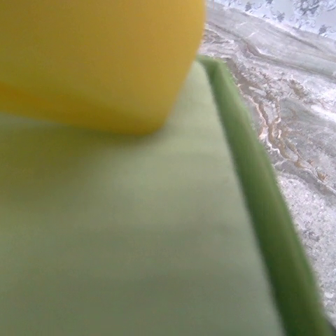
1. Looking at this photo, what's the depth of the point at (289, 159)? Answer in metres. Roughly is fine. Answer in JSON.
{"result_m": 0.18}
2. Depth estimate for the point at (257, 93), please. Answer in metres. Roughly is fine. Answer in JSON.
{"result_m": 0.23}
3. Could you estimate how far the point at (278, 33) is from the camera? Answer in metres. Roughly is fine. Answer in JSON.
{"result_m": 0.34}
4. What distance is there between the point at (303, 119) and the point at (278, 33)? Answer in metres. Roughly is fine. Answer in JSON.
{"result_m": 0.19}
5. I need to know: is the point at (319, 207) over 0.3 meters from the camera? Answer in JSON.
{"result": false}
6. What is the distance between the point at (289, 159) and the point at (257, 93), measured point to point? Answer in metres. Roughly is fine. Answer in JSON.
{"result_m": 0.08}
7. depth of the point at (315, 217)
Answer in metres. Roughly is fine. Answer in JSON.
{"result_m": 0.15}
